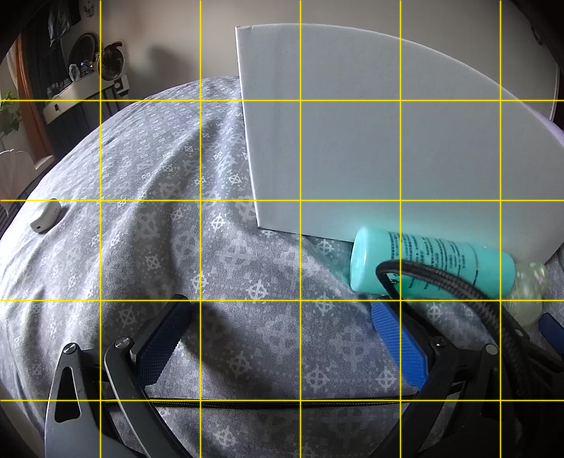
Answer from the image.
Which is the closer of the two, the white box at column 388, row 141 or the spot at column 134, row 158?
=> the white box at column 388, row 141
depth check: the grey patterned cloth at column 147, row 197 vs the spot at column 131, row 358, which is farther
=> the grey patterned cloth at column 147, row 197
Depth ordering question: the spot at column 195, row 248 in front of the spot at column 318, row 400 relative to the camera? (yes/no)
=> no
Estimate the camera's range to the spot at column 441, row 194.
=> about 0.084 m
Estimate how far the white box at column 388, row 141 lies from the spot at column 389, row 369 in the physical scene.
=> about 0.105 m
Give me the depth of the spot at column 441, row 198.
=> about 0.084 m
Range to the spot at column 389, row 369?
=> about 0.080 m
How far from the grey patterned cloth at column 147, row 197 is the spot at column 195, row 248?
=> about 0.065 m
